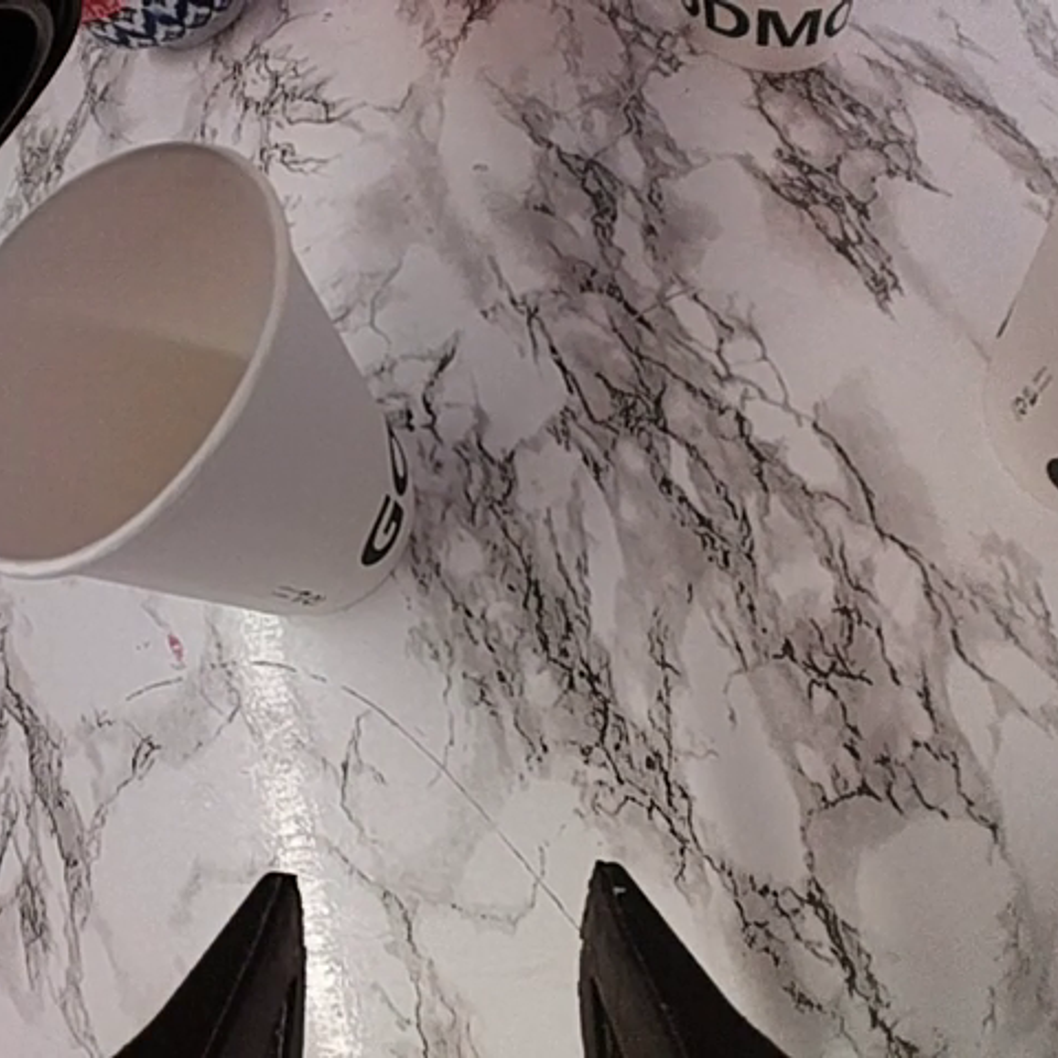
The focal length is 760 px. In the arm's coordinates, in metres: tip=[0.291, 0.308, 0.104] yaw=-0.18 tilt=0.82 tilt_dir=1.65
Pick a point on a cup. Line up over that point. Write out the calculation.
Cup: pixel (150, 413)
Going straight down, the gripper lands at: (537, 844)
Offset right in the picture ≈ -0.077 m
Offset up in the picture ≈ 0.100 m
Picture right, in the arm's axes = (cos(yaw), sin(yaw)) = (cos(-0.18), sin(-0.18)) = (0.984, -0.179)
Picture up, in the arm's axes = (-sin(yaw), cos(yaw)) = (0.179, 0.984)
Move = offset right * picture right + offset up * picture up = -0.077 * (0.984, -0.179) + 0.100 * (0.179, 0.984) = (-0.058, 0.112) m
Target = tip + move = (0.291, 0.308) + (-0.058, 0.112) = (0.233, 0.420) m
Distance to move = sqrt((-0.058)^2 + 0.112^2) = 0.126 m
Lined up before the move (within 0.02 m)? 0.126 >= 0.02, so no
